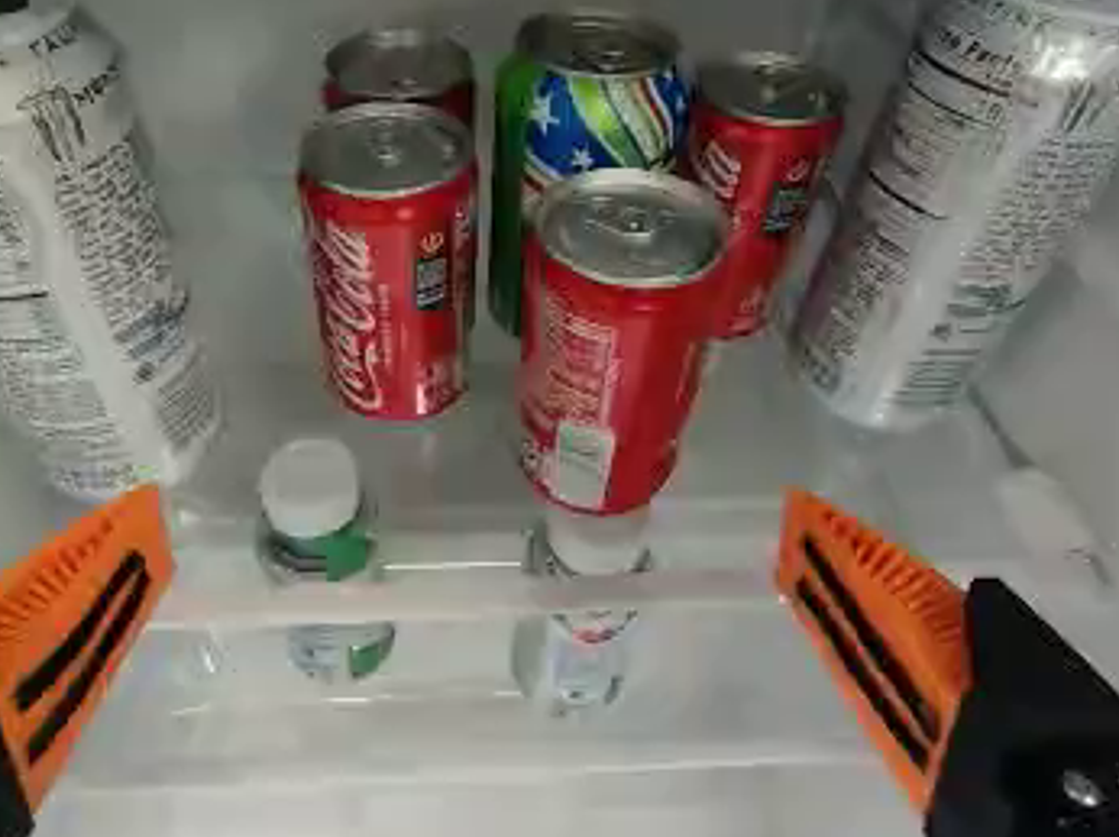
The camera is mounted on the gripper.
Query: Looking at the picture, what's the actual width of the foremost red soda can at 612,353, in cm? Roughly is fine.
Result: 5
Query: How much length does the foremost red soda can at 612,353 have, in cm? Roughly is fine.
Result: 11
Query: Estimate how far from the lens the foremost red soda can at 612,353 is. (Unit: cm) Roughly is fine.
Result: 21
